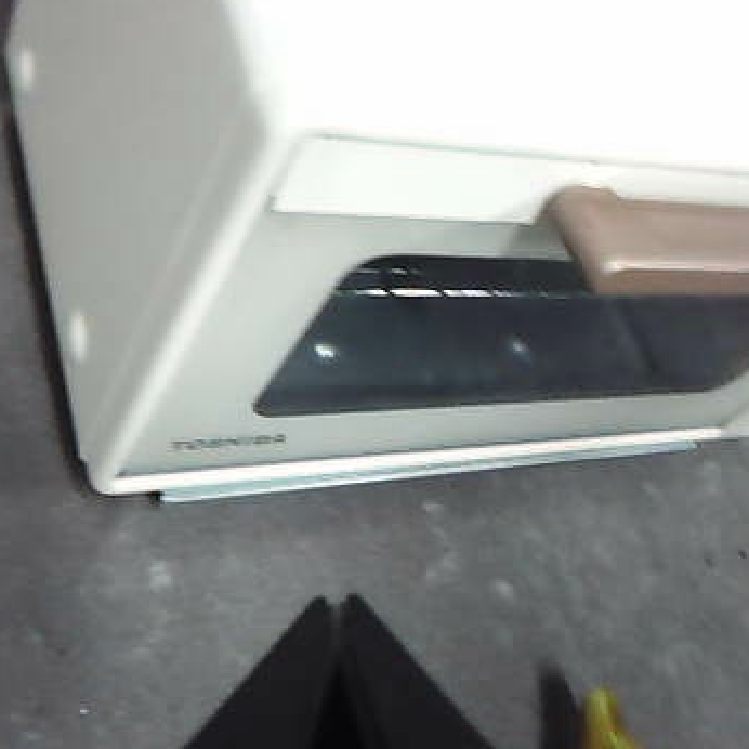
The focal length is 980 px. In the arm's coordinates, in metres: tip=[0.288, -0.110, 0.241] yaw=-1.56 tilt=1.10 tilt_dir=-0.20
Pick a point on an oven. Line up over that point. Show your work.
Oven: pixel (494, 107)
Where the gripper would land: below the picture
Error right in the picture ≈ 0.037 m
Error up in the picture ≈ 0.135 m
Picture right, in the arm's axes = (cos(yaw), sin(yaw)) = (cos(-1.56), sin(-1.56)) = (0.011, -1.000)
Picture up, in the arm's axes = (-sin(yaw), cos(yaw)) = (1.000, 0.011)
Move = error right * picture right + error up * picture up = 0.037 * (0.011, -1.000) + 0.135 * (1.000, 0.011) = (0.135, -0.036) m
New position = tip + move = (0.288, -0.110) + (0.135, -0.036) = (0.423, -0.146) m
Length of the move = sqrt(0.135^2 + (-0.036)^2) = 0.140 m
Lined up already (within 0.02 m)? 0.140 >= 0.02, so no
